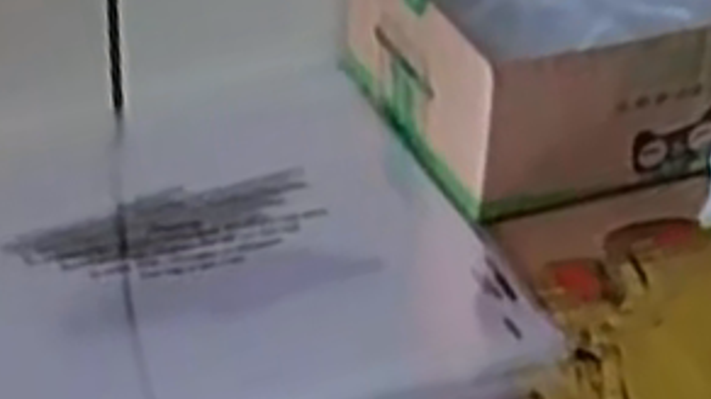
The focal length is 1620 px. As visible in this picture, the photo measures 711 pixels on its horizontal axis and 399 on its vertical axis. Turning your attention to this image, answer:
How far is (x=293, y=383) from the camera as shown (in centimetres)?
55.5

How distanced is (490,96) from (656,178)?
0.302ft

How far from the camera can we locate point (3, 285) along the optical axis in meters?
0.581

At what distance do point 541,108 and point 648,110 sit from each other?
0.051m

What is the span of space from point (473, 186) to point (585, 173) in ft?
0.149

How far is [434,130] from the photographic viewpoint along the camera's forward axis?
63.9 cm

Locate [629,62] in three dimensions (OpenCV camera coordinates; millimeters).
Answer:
(103, -51, 610)

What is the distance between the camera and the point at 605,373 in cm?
55.9

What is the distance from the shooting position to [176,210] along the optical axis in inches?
24.84

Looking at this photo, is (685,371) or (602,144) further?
(602,144)

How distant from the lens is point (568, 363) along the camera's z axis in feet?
1.844

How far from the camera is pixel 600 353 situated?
1.856 feet

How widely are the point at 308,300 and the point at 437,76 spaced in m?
0.104

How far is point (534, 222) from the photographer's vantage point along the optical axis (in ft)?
2.065

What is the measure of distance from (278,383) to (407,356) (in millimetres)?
48

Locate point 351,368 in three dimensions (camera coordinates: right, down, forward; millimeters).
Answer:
(-1, 59, 563)

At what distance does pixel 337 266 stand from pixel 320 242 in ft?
0.052

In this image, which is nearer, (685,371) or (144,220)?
(685,371)

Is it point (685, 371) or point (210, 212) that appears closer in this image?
point (685, 371)

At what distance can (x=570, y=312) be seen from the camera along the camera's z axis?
579mm

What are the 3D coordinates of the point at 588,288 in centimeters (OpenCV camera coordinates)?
(8.6, 3.3, 60.1)
